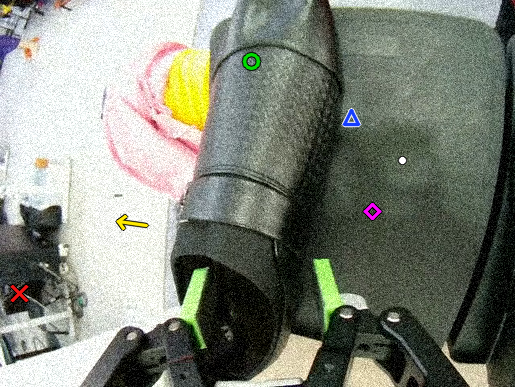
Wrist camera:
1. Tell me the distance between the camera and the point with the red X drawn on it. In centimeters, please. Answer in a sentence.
The point with the red X drawn on it sits about 174.0 centimetres away.
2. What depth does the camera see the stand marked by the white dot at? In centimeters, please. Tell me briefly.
About 17.1 centimetres from the camera.
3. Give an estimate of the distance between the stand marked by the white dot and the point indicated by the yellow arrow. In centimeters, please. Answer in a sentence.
That's roughly 180.3 centimetres.
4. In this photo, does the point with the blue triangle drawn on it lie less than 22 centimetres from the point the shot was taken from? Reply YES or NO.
YES
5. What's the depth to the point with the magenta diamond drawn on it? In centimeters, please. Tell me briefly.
Roughly 18.8 centimetres from the viewpoint.
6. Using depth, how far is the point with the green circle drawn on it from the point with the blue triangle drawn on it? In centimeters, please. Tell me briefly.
Close to 7.4 centimetres.
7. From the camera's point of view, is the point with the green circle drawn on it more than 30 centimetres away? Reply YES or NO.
NO
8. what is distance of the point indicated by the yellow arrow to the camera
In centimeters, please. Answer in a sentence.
The camera is 168.0 centimetres from the point indicated by the yellow arrow.
